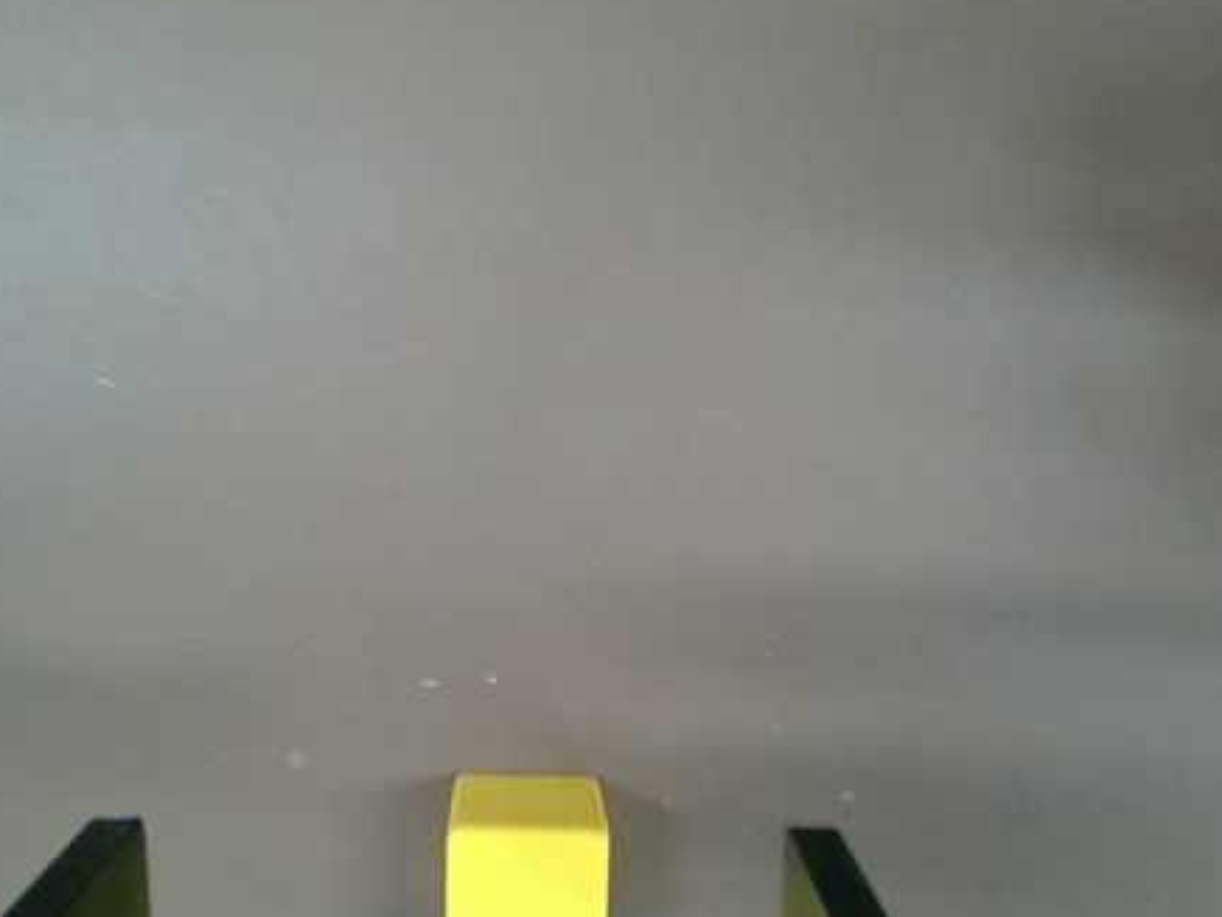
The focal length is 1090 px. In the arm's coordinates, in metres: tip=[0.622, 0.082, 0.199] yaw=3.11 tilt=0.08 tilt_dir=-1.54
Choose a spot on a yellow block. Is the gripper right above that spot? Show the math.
Yellow block: pixel (525, 834)
Where the gripper would land: (513, 607)
Offset right in the picture ≈ 0.004 m
Offset up in the picture ≈ -0.062 m
Picture right, in the arm's axes = (cos(yaw), sin(yaw)) = (cos(3.11), sin(3.11)) = (-1.000, 0.032)
Picture up, in the arm's axes = (-sin(yaw), cos(yaw)) = (-0.032, -1.000)
Move = offset right × picture right + offset up × picture up = 0.004 × (-1.000, 0.032) + (-0.062) × (-0.032, -1.000) = (-0.002, 0.062) m
Goal = tip + move = (0.622, 0.082) + (-0.002, 0.062) = (0.620, 0.144) m
Length of the move = √((-0.002)² + 0.062²) = 0.062 m
Lined up (within 0.02 m)? 0.062 ≥ 0.02, so no
